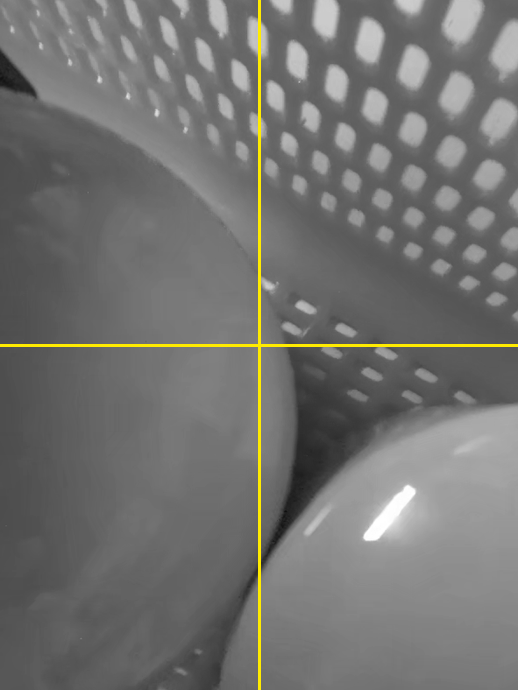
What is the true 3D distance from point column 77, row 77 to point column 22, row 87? Around 62 mm, point to point.
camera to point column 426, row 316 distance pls The camera is 146 mm from point column 426, row 316.
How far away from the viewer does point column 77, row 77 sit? The depth is 155 mm.
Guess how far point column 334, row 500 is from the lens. It's roughly 67 mm from the lens.
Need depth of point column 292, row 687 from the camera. Looks like 61 mm.
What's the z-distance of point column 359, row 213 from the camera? Its depth is about 136 mm.
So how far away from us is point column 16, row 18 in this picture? The depth is 151 mm.
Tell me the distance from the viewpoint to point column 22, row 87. Somewhere near 98 mm.
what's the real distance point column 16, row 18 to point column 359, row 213 ~86 mm
